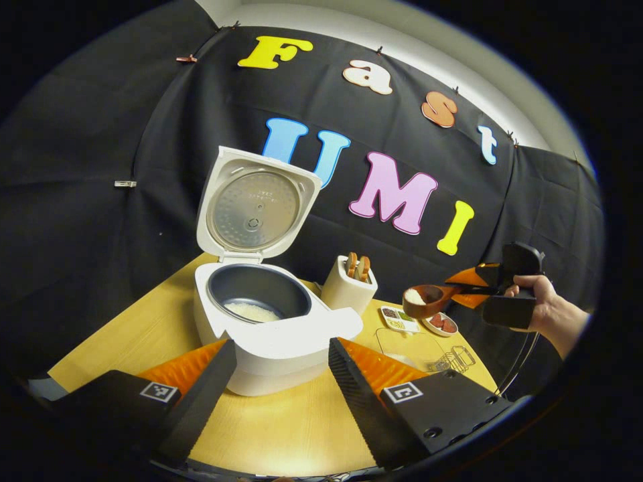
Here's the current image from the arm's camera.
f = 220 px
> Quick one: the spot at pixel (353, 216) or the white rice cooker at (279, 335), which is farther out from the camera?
It would be the spot at pixel (353, 216).
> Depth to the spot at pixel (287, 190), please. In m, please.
Somewhere near 0.423 m.
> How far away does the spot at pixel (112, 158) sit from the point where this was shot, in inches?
The camera is 16.6 in from the spot at pixel (112, 158).
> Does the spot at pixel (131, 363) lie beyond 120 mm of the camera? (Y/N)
Y
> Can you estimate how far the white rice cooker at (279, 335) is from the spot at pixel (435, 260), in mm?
About 942 mm apart.
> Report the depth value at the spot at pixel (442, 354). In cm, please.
56.5 cm or so.
